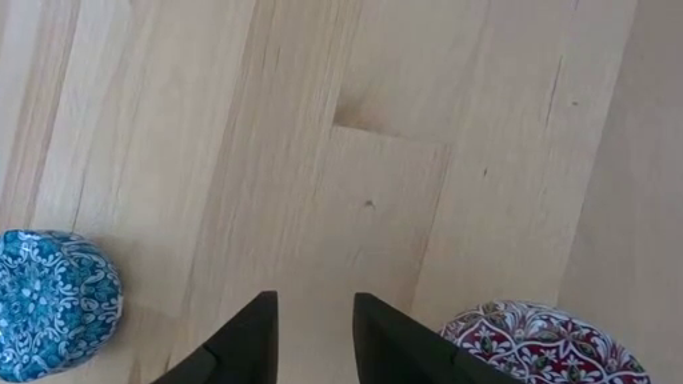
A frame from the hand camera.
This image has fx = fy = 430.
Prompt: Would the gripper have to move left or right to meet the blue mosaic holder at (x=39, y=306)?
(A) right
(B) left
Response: (B)

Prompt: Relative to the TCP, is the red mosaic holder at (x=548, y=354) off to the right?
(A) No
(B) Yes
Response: (B)

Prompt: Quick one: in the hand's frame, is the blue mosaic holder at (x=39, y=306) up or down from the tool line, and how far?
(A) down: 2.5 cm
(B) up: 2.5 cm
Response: (A)

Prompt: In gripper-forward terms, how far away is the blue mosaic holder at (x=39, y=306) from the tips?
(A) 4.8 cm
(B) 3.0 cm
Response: (A)

